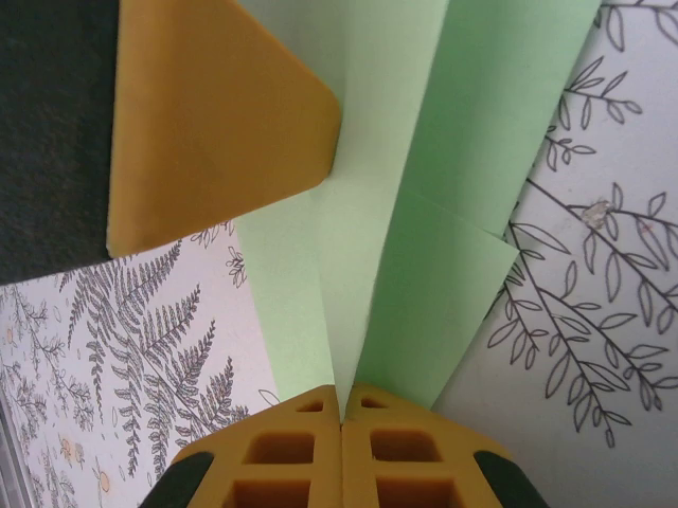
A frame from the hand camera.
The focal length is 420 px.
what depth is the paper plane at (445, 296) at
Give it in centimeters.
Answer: 8.1 centimeters
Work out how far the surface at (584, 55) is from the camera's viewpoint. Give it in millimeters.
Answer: 66 millimeters
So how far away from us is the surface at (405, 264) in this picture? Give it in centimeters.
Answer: 8.6 centimeters
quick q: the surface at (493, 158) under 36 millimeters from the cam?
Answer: No
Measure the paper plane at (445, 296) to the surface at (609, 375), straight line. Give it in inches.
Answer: 1.2 inches
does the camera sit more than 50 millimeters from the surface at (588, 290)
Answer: Yes
